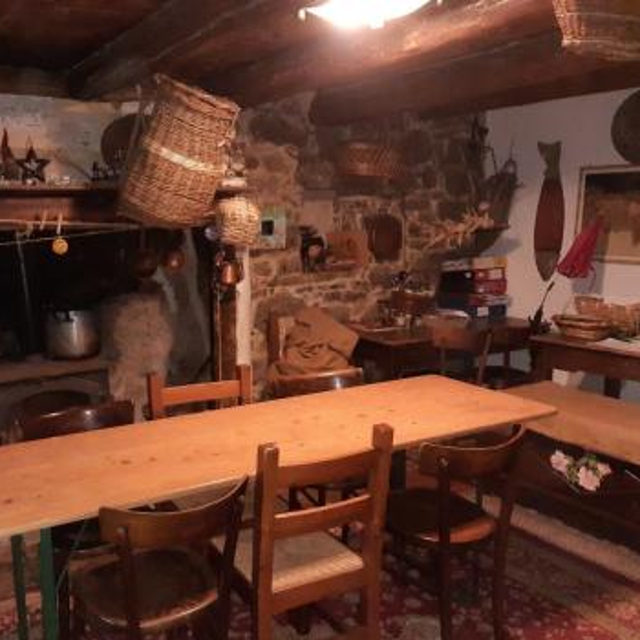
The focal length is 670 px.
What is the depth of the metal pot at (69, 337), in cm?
380.7
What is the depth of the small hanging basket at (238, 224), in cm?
332.6
